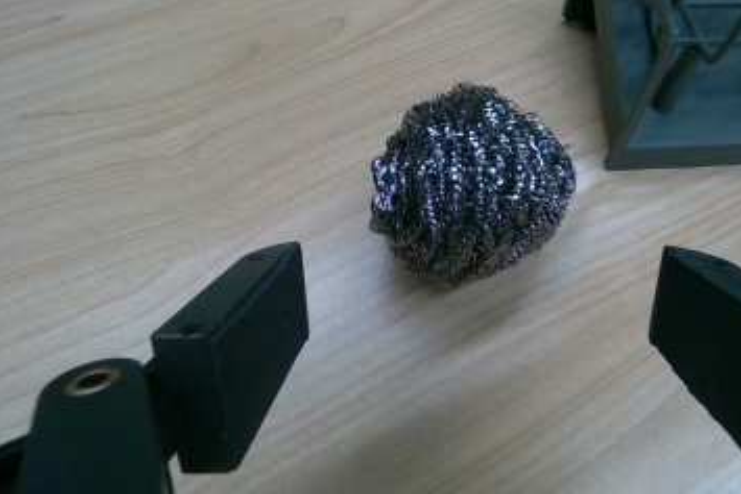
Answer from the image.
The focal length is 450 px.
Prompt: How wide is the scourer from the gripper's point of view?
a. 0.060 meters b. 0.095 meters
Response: a

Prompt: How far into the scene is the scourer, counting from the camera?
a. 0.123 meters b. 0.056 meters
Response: a

